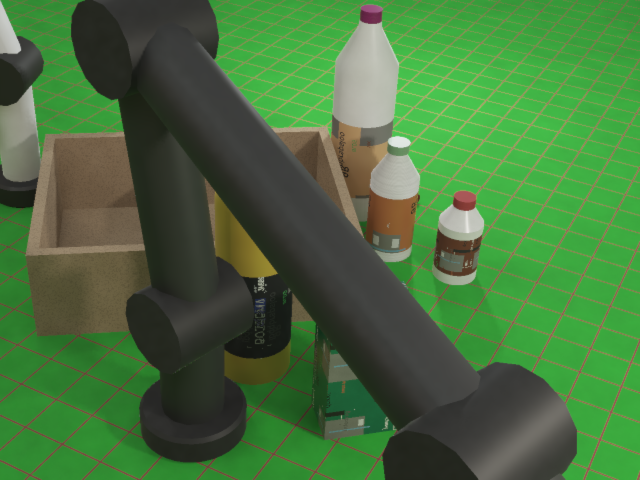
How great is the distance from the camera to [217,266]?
39.67 inches

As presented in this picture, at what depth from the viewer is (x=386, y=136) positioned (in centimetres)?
140.2

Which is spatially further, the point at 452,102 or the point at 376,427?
the point at 452,102

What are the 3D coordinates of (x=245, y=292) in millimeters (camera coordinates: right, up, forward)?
(-75, -53, 1004)

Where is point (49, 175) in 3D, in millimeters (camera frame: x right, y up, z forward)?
(-354, 84, 1299)

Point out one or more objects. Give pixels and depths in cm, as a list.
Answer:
- bottle (458,241): 130.4 cm

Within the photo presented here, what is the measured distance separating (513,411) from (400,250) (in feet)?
2.456

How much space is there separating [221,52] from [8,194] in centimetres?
65.4

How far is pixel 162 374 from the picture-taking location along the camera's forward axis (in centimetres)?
103.2

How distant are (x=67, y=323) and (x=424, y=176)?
0.639 metres

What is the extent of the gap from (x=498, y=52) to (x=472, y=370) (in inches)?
57.34

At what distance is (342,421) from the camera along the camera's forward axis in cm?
108.0

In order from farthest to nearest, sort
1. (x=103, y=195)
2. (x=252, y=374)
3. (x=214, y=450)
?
(x=103, y=195)
(x=252, y=374)
(x=214, y=450)

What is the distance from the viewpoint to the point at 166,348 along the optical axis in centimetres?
97.3

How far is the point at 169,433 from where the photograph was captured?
103.9cm

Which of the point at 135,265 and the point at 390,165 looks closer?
the point at 135,265

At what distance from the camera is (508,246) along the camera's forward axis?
56.23 inches

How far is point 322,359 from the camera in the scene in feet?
3.474
